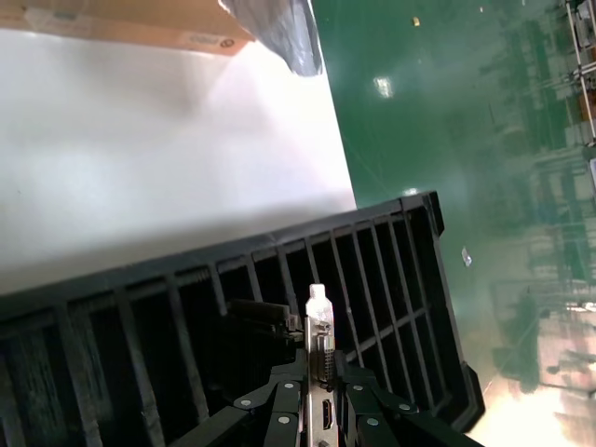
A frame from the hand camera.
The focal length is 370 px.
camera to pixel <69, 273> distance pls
1.2 ft
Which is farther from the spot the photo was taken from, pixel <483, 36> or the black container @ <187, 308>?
pixel <483, 36>
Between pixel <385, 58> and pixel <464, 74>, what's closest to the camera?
pixel <385, 58>
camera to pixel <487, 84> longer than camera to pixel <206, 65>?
yes
